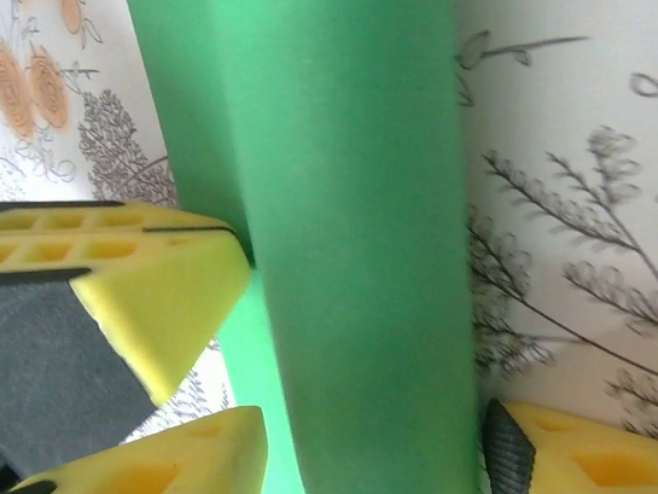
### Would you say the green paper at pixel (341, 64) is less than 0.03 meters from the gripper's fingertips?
no

